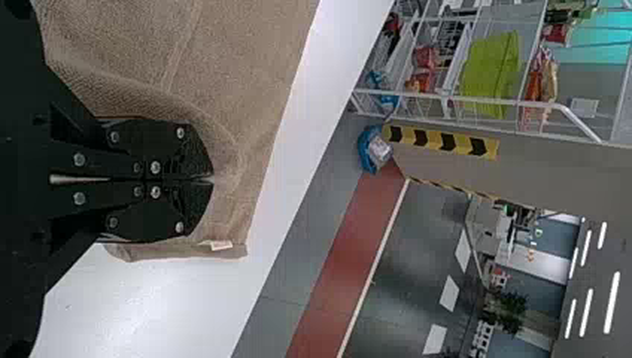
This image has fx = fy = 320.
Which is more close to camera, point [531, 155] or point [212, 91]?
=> The nearer to the camera, of point [531, 155] and point [212, 91], is point [212, 91].
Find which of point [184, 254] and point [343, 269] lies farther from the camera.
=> Of point [184, 254] and point [343, 269], the one farther from the camera is point [343, 269].
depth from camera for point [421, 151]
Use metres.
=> The picture puts point [421, 151] at a depth of 2.45 m.
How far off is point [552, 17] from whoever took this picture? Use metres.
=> Looking through the camera, point [552, 17] is about 1.51 m away.
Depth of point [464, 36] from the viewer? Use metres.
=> Relative to the camera, point [464, 36] sits at a depth of 2.05 m.
